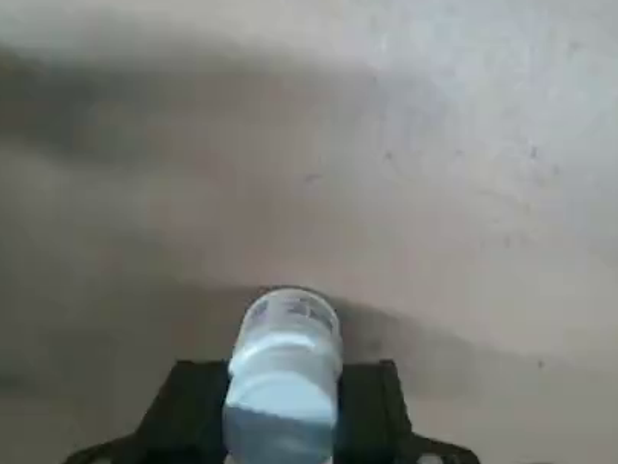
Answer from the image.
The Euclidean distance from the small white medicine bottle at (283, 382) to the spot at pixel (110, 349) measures 9.0 cm.
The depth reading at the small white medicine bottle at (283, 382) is 13.2 cm.
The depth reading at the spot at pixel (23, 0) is 17.1 cm.
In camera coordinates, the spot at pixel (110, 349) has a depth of 19.8 cm.
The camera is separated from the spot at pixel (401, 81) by 17.7 cm.
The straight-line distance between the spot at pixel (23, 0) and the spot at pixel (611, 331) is 21.3 cm.
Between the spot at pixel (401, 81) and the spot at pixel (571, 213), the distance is 6.9 cm.
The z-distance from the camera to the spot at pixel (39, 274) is 19.2 cm.
